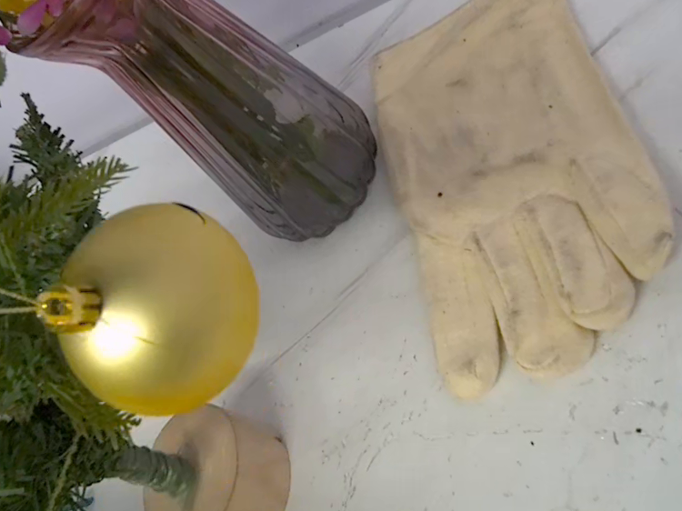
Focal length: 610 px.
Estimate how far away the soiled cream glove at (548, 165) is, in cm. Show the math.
Physical size: about 13.5 cm
Edges: (399, 204), (639, 142)
Apparent size = sqrt((639 - 399)^2 + (204 - 142)^2) = 248 px
Depth = focal length * physical size / apparent size = 610 * 13.5 / 248 = 33.2 cm
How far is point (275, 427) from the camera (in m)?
0.39
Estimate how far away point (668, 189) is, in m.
0.30
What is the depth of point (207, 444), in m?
0.35
